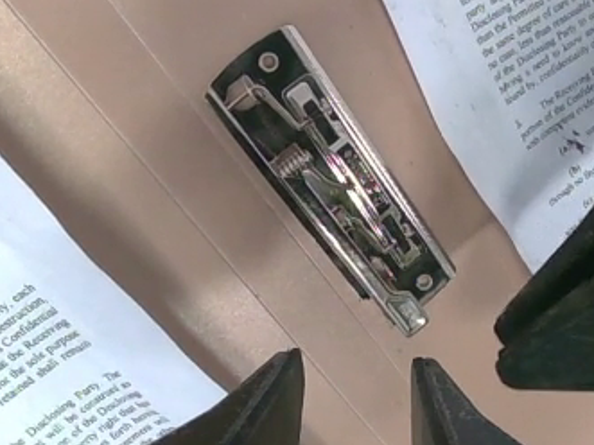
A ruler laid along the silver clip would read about 10.3 centimetres.
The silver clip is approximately 3.1 centimetres in width.
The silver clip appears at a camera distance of 20.4 centimetres.
